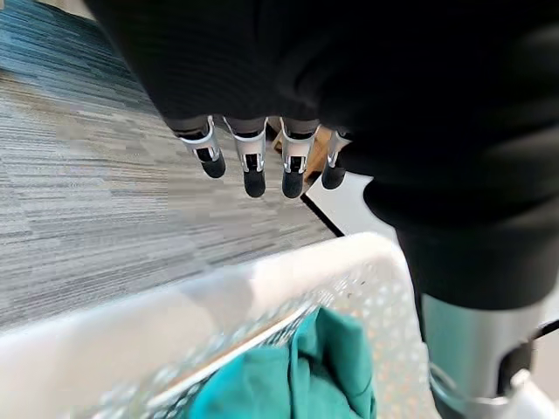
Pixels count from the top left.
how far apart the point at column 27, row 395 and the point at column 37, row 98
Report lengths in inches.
approximately 40.3 in
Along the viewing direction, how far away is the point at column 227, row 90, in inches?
approximately 2.4 in
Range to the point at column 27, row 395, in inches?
approximately 3.9 in
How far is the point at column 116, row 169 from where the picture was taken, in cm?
approximately 79.7 cm
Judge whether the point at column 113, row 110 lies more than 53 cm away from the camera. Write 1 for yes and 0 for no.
1
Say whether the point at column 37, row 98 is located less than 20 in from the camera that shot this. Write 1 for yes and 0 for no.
0
